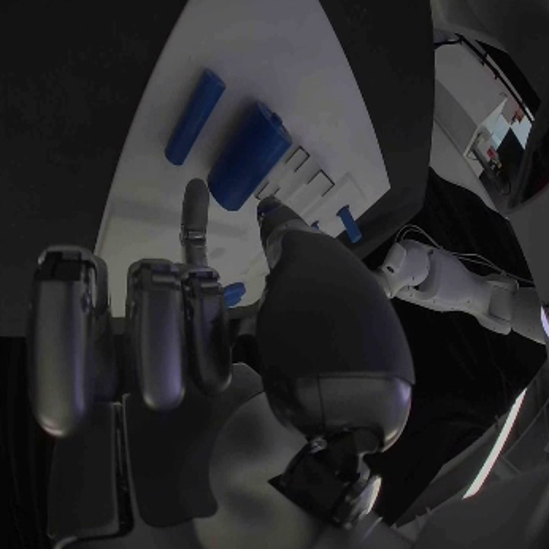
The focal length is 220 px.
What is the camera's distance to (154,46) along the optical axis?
0.071m

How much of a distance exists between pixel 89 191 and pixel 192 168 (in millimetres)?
81

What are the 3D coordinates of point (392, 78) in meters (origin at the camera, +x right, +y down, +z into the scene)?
(0.126, -0.146, 0.162)

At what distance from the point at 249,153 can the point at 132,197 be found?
9.2 cm

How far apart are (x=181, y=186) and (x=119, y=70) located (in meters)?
0.085

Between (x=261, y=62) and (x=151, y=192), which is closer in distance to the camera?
(x=261, y=62)

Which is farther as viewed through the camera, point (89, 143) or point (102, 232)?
point (102, 232)

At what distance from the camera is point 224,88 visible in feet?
0.311

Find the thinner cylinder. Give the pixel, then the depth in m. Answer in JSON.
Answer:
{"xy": [194, 118], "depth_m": 0.098}

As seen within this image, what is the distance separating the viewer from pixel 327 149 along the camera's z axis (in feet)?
0.648

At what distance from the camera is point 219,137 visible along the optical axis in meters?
0.132

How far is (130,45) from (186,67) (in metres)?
0.032

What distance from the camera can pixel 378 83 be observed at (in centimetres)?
15.9

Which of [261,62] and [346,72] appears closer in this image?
[261,62]

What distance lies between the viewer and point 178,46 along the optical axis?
2.91 inches

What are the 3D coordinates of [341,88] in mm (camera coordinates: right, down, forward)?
(61, -118, 146)

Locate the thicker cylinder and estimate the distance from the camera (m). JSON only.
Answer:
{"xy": [249, 154], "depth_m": 0.123}

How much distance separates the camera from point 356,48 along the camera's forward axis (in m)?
0.123

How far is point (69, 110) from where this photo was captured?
2.58 inches
